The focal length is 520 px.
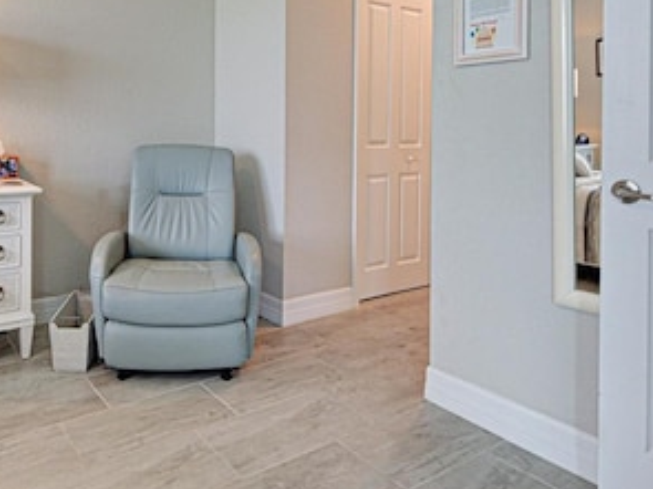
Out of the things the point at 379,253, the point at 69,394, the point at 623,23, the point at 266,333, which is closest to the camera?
the point at 623,23

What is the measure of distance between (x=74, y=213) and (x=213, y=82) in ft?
3.84

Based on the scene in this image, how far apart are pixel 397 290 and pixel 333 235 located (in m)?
0.69

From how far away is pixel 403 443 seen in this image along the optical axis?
199 centimetres

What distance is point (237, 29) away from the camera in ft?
9.47

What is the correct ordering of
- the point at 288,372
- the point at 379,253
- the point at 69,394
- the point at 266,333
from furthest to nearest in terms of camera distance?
the point at 379,253 → the point at 266,333 → the point at 288,372 → the point at 69,394

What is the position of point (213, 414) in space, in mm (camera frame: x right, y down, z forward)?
(-441, 612, 1995)

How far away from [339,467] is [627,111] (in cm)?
129

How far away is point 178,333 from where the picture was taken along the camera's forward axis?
2079mm

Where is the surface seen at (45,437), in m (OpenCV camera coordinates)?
(-0.96, 0.65, 1.71)

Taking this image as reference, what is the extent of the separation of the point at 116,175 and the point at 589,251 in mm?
2158

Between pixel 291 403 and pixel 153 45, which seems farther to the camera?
pixel 153 45

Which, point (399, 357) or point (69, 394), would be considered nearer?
point (69, 394)

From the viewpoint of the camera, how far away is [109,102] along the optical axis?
263 centimetres

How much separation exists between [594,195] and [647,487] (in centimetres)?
77

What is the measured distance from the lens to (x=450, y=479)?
184 cm

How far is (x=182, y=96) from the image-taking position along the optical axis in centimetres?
293

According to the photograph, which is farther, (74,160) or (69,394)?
(74,160)

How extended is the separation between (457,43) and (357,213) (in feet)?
4.32

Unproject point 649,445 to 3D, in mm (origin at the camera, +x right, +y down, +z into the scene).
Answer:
(762, 478, 1663)

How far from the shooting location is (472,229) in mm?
2115

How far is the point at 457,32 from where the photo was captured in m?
2.02

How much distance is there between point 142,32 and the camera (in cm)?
269
